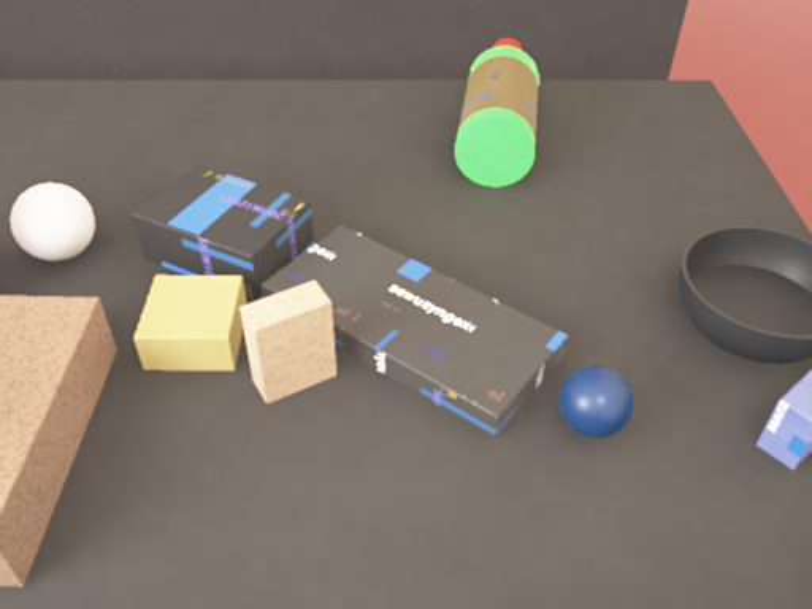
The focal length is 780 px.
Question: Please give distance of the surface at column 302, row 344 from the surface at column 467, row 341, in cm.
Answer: 10.7

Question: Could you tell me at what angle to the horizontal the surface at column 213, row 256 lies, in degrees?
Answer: 90

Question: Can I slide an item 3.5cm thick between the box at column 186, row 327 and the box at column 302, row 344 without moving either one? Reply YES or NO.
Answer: NO.

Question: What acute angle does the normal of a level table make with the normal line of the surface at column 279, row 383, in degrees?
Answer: 90

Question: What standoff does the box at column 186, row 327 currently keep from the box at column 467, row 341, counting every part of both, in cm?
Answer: 1.2

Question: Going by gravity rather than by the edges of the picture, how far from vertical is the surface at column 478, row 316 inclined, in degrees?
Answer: 90

